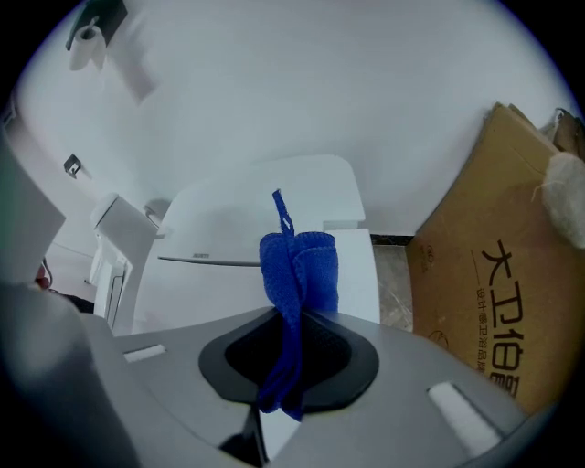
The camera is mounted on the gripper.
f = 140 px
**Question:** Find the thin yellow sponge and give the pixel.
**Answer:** can't see any thin yellow sponge

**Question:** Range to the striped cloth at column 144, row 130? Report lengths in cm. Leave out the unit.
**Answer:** no striped cloth visible

**Question:** In this photo, does pixel column 260, row 170 lie less than 15cm from the point the shot was taken from?
**Answer:** no

**Question:** Find the lid and give the pixel.
**Answer:** column 211, row 289

**Question:** If I'm looking through this camera, how far away is the folded blue cloth? Report lengths in cm. Leave out the unit.
**Answer:** 10.4

